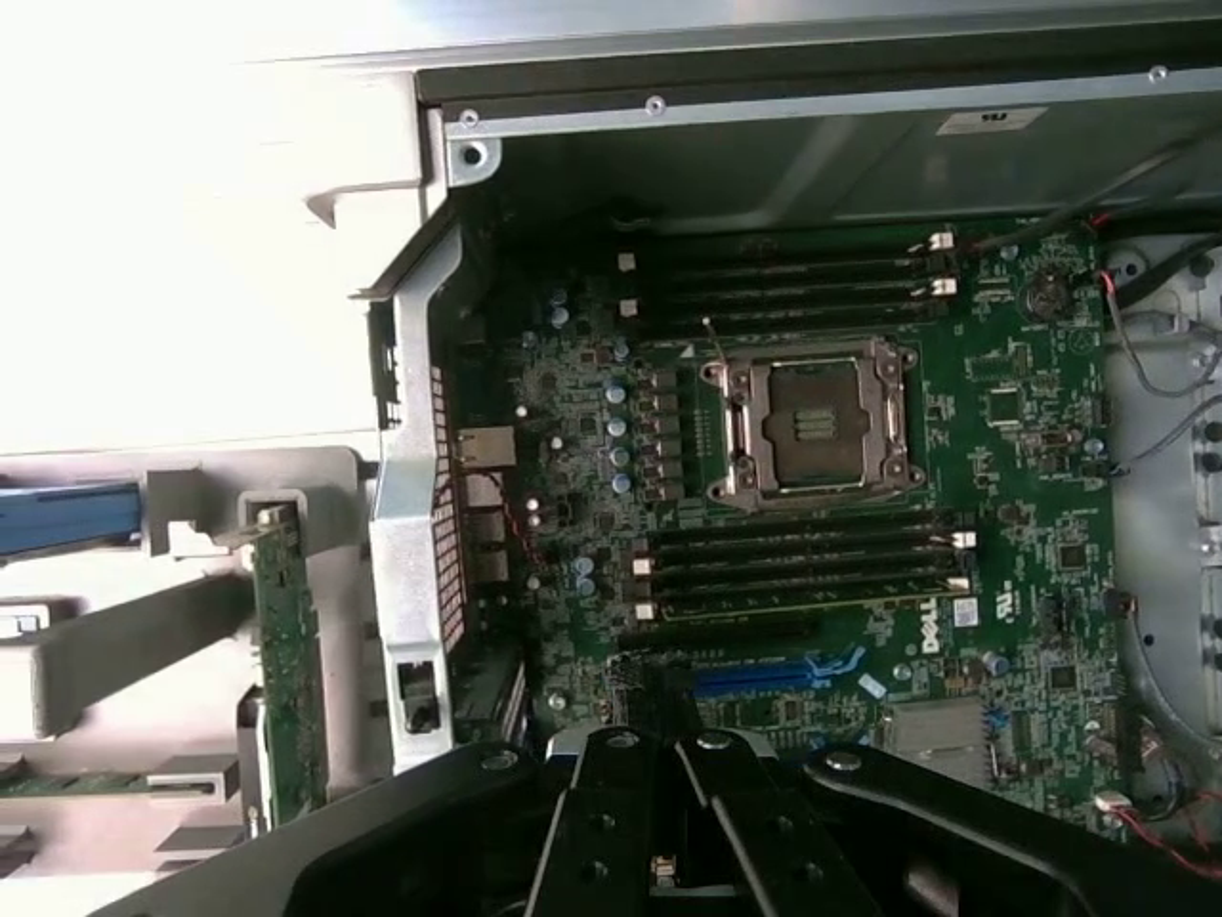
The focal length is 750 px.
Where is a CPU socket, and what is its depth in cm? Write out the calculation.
Pixel: (816, 434)
Edge pixels: (725, 432), (904, 418)
Size in pixels = √((904 - 725)² + (432 - 418)²) = 180 px
Physical size ≈ 8.4 cm
Distance = focal length × physical size / size in pixels = 750 × 8.4 / 180 = 35.0 cm
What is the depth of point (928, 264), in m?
0.34
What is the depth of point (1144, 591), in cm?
36.9
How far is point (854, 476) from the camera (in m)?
0.35
